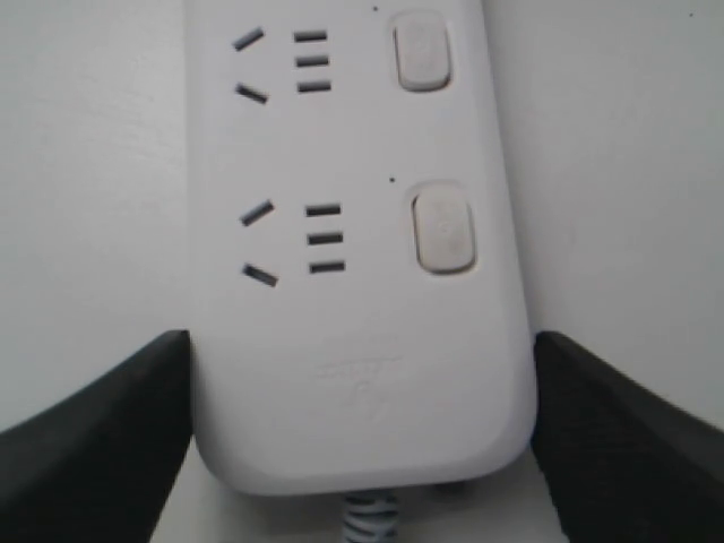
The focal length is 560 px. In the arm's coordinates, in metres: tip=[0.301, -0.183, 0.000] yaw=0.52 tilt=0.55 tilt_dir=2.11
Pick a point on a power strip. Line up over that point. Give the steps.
Power strip: pixel (356, 283)
Where the gripper would land: (367, 394)
Offset right in the image ≈ -0.002 m
Offset up in the image ≈ 0.022 m
Image right, in the arm's axes = (cos(yaw), sin(yaw)) = (cos(0.52), sin(0.52)) = (0.868, 0.497)
Image up, in the arm's axes = (-sin(yaw), cos(yaw)) = (-0.497, 0.868)
Move = offset right × image right + offset up × image up = -0.002 × (0.868, 0.497) + 0.022 × (-0.497, 0.868) = (-0.013, 0.018) m
Goal = tip + move = (0.301, -0.183) + (-0.013, 0.018) = (0.288, -0.165) m
Length of the move = √((-0.013)² + 0.018²) = 0.022 m
Lined up already (within 0.02 m)? 0.022 ≥ 0.02, so no
